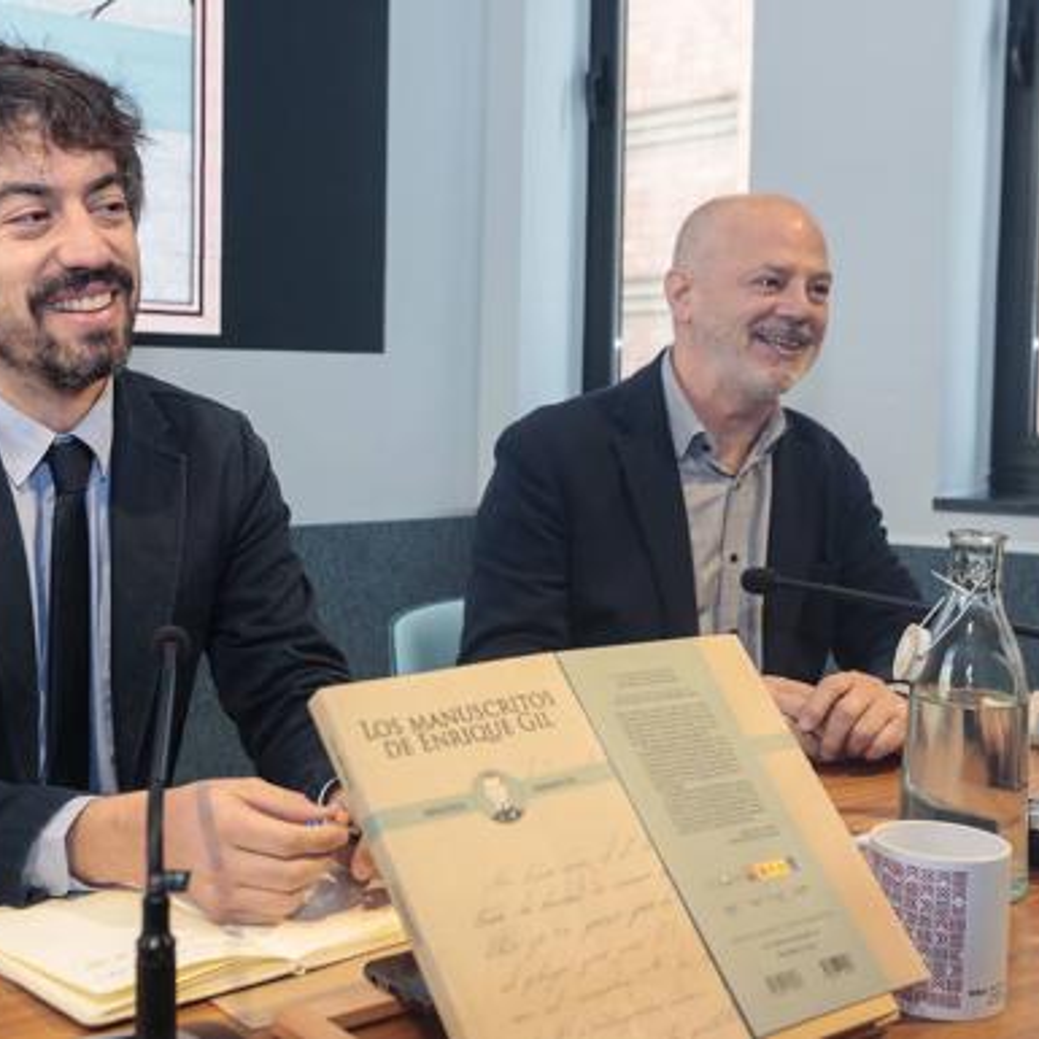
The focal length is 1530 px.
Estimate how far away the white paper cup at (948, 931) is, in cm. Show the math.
Edge pixels: (934, 821), (934, 1021)
Actual size: about 11.3 cm
Size in pixels = 1021 - 821 = 200 px
Depth = focal length * actual size / size in pixels = 1530 * 11.3 / 200 = 86.4 cm
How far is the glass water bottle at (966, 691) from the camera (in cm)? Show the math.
Edge pixels: (957, 529), (1022, 897)
Actual size: about 26.6 cm
Size in pixels = sqrt((1022 - 957)^2 + (897 - 529)^2) = 374 px
Depth = focal length * actual size / size in pixels = 1530 * 26.6 / 374 = 108.8 cm
